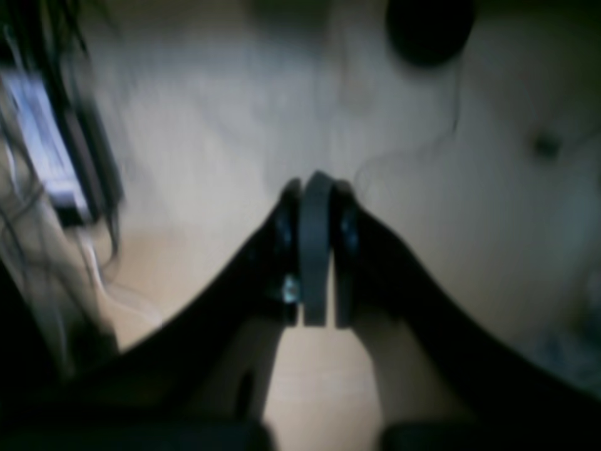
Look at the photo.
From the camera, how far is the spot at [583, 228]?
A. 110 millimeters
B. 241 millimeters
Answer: B
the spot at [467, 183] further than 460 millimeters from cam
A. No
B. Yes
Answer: A
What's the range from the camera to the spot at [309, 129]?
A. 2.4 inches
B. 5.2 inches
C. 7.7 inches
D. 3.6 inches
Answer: C
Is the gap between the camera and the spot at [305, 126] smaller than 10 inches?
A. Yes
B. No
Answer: A
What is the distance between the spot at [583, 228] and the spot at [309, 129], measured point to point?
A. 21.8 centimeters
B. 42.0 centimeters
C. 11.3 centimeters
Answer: A
